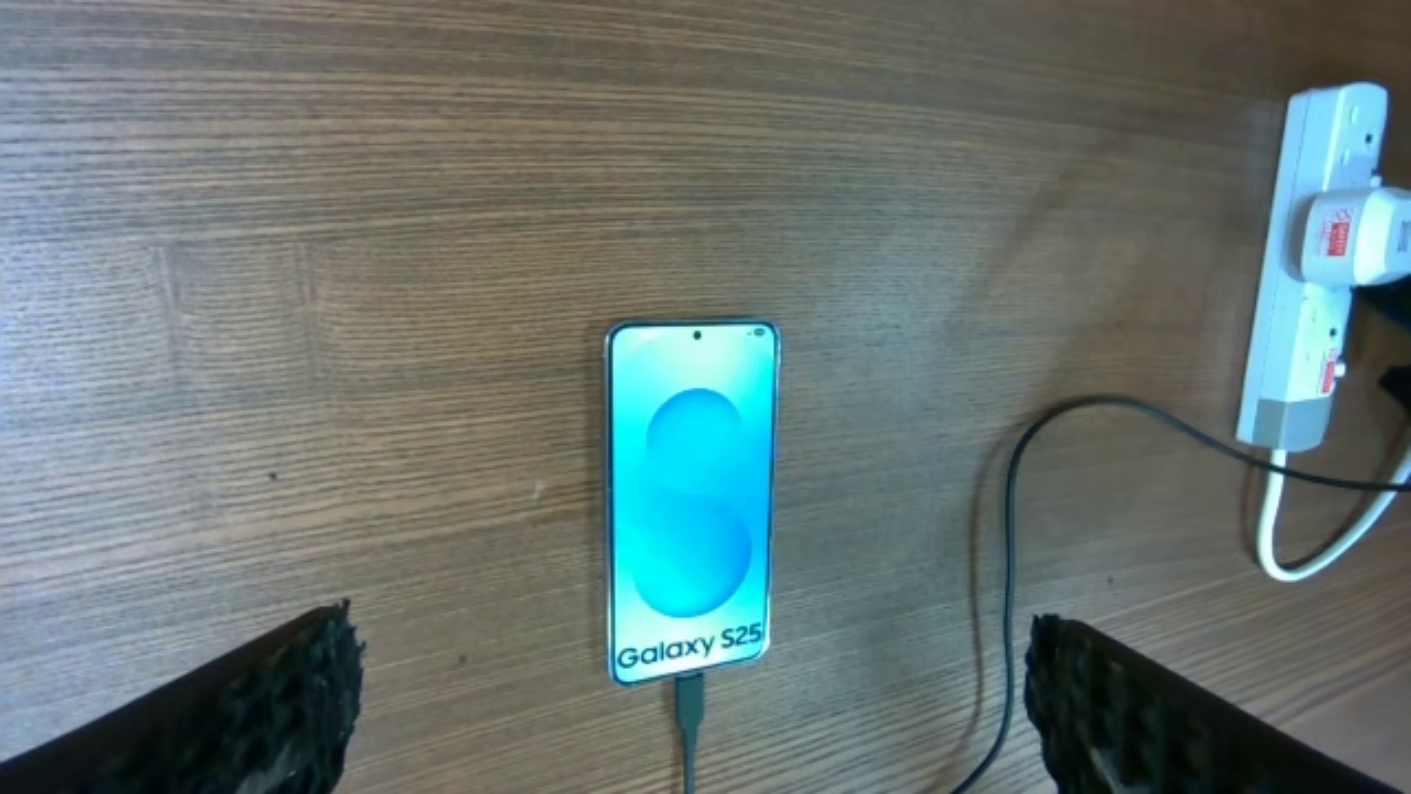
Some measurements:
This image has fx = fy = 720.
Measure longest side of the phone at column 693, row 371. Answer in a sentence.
My estimate is 14.3 cm.
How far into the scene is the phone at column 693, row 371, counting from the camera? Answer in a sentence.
The phone at column 693, row 371 sits about 27.3 cm away.
